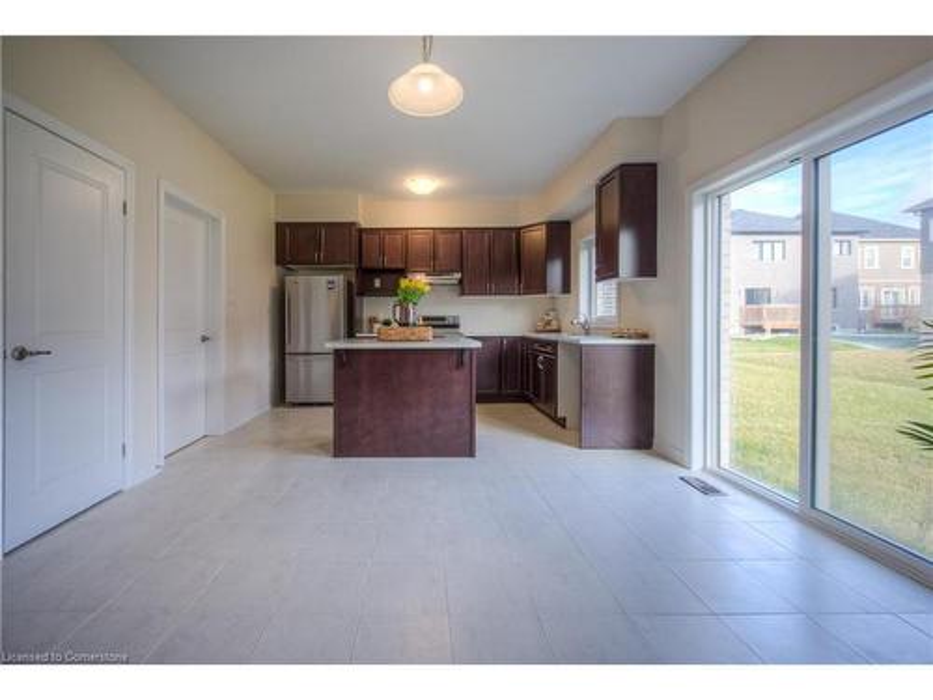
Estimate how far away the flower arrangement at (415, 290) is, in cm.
387.7
